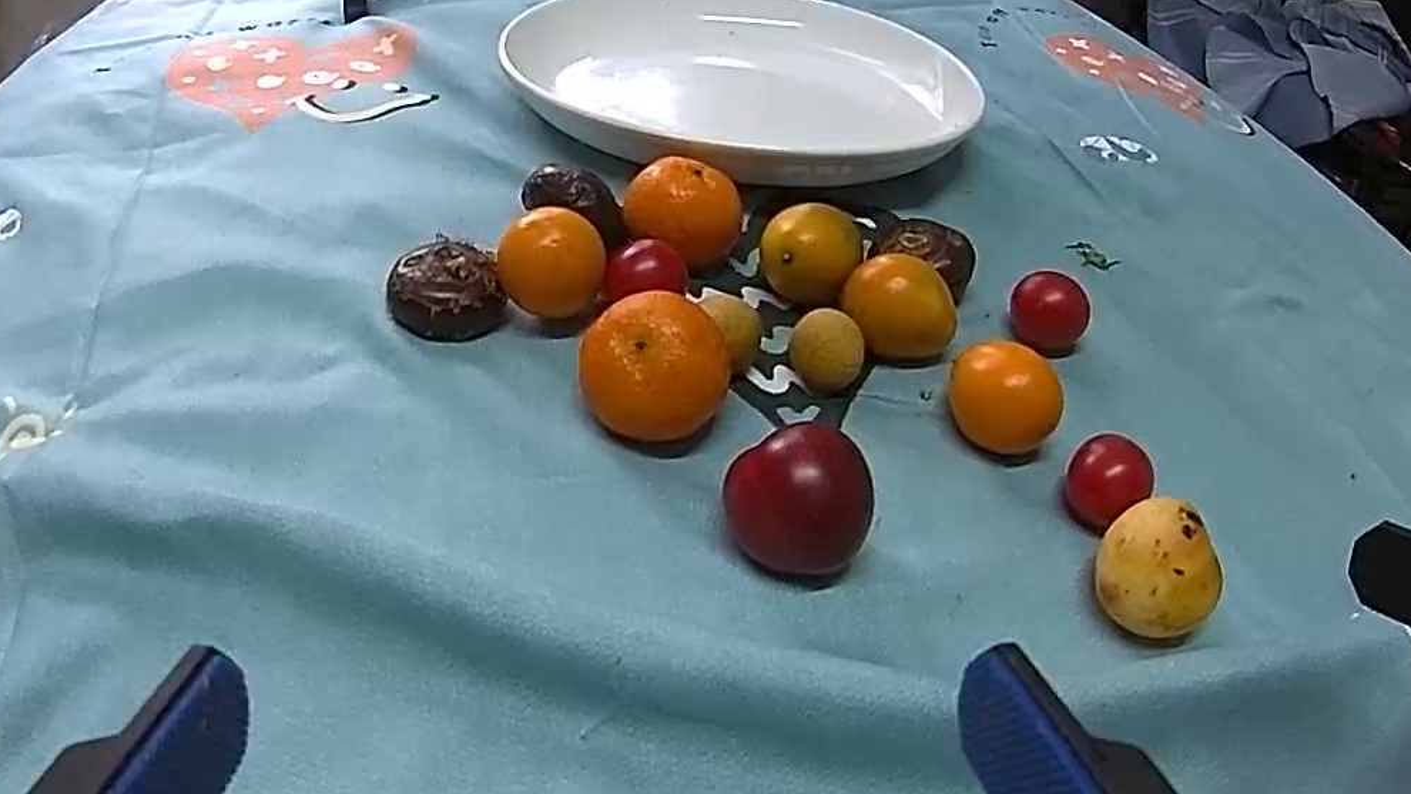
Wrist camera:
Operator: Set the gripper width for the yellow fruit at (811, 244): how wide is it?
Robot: Approximately 3.3 cm
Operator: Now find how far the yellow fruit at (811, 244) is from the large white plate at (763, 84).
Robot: Approximately 20.9 cm
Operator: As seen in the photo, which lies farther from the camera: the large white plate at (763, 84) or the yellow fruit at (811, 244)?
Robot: The large white plate
